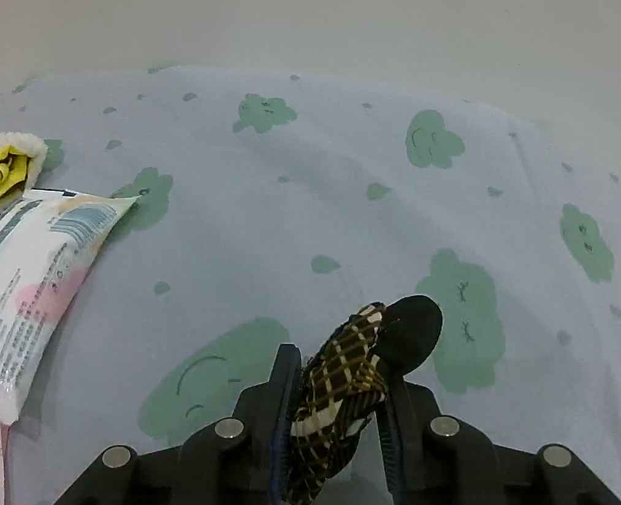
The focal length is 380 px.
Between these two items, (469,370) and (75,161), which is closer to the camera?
(469,370)

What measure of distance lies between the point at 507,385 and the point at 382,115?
0.216 metres

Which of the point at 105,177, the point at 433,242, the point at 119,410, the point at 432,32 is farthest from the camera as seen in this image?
the point at 432,32

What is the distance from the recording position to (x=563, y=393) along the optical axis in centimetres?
13.0

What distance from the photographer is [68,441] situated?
10.9 cm

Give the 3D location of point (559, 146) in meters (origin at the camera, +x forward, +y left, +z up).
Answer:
(0.274, -0.219, 0.095)

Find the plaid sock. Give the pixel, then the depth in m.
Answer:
(345, 388), 0.080 m

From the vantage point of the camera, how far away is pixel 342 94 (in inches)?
11.58

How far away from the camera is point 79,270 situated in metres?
0.154

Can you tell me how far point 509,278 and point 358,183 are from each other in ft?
0.331

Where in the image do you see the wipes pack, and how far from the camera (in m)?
(14,296), 0.119 m

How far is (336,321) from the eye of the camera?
0.155 m

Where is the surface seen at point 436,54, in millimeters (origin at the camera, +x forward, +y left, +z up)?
(278, -104, 169)

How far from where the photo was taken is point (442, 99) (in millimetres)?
296

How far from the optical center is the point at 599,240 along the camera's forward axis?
0.659 ft

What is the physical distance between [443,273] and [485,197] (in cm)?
7.8

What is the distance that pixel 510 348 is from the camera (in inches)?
5.77

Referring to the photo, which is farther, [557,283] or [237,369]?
[557,283]

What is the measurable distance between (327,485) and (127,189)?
0.624 ft
